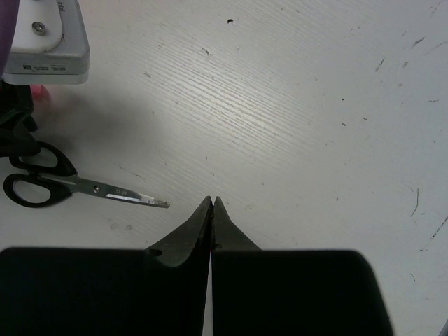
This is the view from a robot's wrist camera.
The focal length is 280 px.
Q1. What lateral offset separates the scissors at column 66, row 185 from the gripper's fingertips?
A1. left: 15 cm

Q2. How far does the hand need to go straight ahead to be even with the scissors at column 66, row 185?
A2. 7 cm

